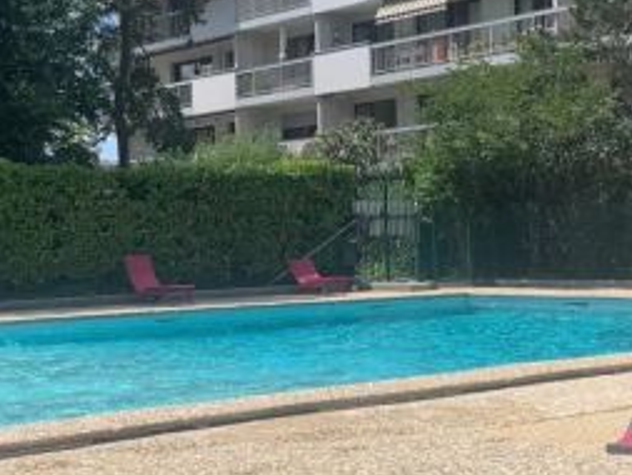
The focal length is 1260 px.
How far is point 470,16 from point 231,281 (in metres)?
15.1

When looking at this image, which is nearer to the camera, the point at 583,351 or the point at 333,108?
the point at 583,351

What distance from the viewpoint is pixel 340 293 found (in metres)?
23.1

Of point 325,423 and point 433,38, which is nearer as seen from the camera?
point 325,423

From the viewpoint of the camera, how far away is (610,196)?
985 inches

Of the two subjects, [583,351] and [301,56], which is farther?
[301,56]

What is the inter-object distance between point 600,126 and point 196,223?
7.97 metres

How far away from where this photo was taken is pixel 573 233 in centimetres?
2540

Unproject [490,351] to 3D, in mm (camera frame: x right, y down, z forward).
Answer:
(2209, 1433, 16480)

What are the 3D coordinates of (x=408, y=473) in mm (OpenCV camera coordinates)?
(381, 986, 5437)

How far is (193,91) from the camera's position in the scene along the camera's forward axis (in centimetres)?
4261

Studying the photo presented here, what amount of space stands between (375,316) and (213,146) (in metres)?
14.1

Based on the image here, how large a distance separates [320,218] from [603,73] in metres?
6.86

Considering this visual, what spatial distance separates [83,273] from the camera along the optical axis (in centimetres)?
2140

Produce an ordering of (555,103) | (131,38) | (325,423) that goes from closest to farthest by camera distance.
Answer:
1. (325,423)
2. (555,103)
3. (131,38)

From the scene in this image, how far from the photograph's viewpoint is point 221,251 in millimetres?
23516

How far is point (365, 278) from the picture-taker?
2586 centimetres

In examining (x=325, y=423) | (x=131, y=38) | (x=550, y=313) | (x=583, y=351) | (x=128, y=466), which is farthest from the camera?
(x=131, y=38)

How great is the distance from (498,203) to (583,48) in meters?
3.50

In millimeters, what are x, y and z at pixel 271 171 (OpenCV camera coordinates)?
(-874, -1281, 24299)

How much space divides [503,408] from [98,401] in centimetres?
550

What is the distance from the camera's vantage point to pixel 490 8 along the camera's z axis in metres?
34.8

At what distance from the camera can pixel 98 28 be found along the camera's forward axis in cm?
3253
